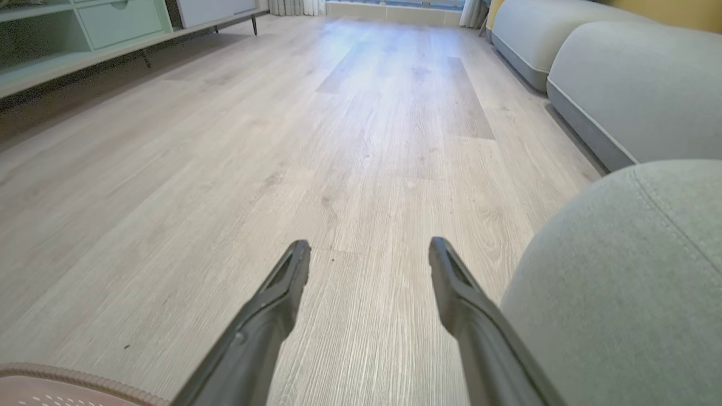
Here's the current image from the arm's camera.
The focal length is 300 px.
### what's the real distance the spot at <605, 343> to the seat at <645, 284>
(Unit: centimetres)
5.0 cm

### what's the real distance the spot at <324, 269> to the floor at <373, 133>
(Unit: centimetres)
62.3 cm

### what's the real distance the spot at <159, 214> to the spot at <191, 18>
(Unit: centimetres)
136.6 cm

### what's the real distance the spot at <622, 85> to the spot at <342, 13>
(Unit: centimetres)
316.0 cm

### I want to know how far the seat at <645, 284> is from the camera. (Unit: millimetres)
194 mm

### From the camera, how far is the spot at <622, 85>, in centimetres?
82.5 cm

